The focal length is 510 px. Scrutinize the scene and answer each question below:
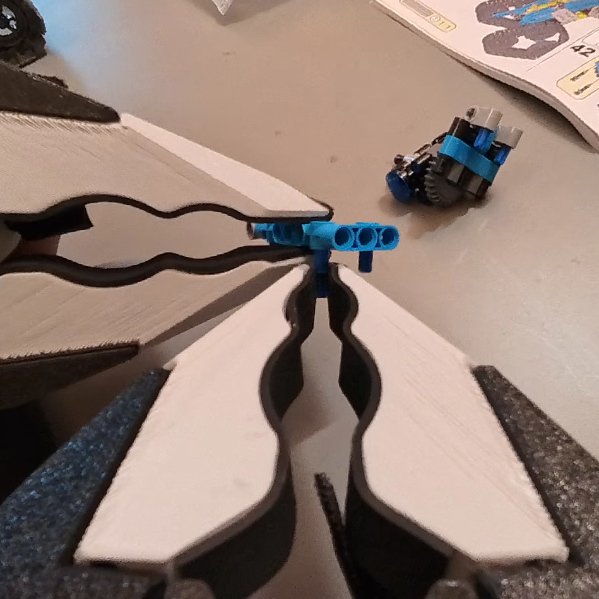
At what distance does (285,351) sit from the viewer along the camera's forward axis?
0.328 feet

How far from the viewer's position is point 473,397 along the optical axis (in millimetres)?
85

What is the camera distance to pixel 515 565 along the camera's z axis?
0.198 ft

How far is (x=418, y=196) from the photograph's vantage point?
245mm

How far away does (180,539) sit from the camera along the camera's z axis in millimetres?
65

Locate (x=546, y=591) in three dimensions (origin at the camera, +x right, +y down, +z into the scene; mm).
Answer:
(29, 35, 57)

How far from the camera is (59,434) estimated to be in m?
0.22

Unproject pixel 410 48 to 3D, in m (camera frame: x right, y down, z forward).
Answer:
(0.069, -0.151, 0.311)

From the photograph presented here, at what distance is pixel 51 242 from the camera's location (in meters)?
0.18

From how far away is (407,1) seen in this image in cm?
33.2

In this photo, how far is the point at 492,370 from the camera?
0.300 feet
